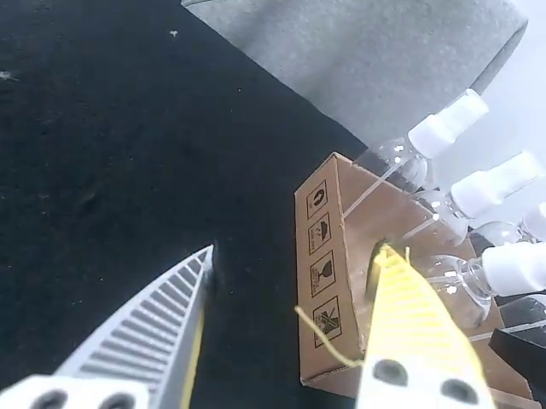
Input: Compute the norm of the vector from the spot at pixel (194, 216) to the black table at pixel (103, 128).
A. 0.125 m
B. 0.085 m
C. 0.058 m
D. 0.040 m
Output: B. 0.085 m
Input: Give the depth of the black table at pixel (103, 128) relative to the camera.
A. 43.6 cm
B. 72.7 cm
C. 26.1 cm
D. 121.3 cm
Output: C. 26.1 cm
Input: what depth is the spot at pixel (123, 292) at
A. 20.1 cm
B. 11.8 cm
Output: A. 20.1 cm
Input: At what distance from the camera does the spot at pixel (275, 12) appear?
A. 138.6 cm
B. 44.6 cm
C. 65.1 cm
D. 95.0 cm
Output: B. 44.6 cm
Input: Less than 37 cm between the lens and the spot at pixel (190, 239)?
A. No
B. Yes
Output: B. Yes
